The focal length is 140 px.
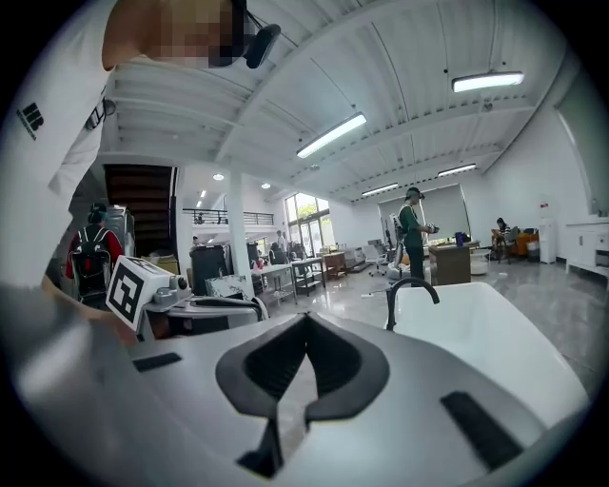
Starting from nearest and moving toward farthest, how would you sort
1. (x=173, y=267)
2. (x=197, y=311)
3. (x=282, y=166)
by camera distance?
(x=197, y=311)
(x=173, y=267)
(x=282, y=166)

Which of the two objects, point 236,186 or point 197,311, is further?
point 236,186

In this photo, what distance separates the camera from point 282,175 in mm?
3534

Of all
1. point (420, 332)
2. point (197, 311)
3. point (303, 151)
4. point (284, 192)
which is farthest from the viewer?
point (284, 192)

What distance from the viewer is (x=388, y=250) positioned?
5.723m

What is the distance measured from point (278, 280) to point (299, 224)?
2.948 m

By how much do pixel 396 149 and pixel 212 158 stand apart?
403.8 centimetres

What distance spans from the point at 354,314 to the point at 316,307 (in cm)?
78.6

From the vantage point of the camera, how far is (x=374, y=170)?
3.854 meters

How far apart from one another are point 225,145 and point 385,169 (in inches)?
168.23

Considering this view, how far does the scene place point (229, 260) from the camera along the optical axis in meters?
2.723

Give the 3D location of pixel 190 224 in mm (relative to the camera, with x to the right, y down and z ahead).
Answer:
(-2763, -456, 2868)

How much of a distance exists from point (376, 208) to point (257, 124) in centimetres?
491.5

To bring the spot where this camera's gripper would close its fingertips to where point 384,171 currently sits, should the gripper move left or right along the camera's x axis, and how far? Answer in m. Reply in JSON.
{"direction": "right", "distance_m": 2.480}

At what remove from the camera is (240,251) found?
2447 mm

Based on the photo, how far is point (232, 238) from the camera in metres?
2.436

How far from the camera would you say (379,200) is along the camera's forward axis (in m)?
5.123

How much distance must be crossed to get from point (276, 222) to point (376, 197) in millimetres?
4229

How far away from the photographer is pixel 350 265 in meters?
5.599

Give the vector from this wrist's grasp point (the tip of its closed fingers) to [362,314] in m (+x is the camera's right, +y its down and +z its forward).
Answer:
(0.860, 1.044, 1.882)

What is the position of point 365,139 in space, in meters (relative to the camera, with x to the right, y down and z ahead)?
(1.190, -2.084, 2.388)

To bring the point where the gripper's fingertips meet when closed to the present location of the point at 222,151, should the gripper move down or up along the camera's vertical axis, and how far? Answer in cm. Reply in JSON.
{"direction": "up", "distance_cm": 159.8}

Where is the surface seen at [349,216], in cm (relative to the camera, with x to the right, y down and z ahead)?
(171.3, -105.9, 550.0)

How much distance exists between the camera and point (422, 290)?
3.245ft

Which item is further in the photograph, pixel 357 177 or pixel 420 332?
pixel 357 177

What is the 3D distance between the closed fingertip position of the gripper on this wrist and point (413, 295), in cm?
128.3
